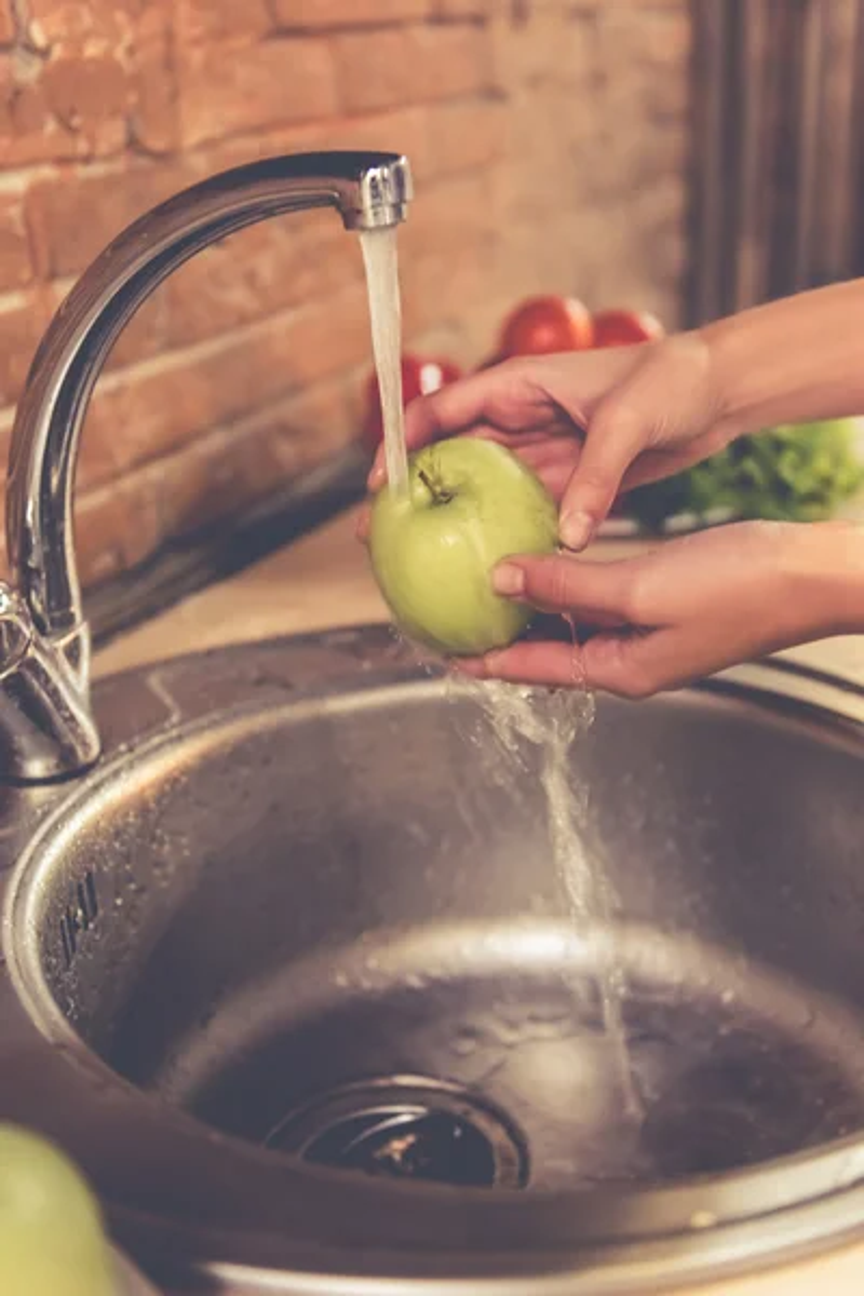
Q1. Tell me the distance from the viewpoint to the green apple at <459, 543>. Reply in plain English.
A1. It's 93.5 cm away.

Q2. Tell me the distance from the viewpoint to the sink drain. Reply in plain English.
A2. It's 97.1 cm away.

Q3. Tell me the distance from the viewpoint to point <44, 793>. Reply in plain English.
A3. It's 95.9 cm away.

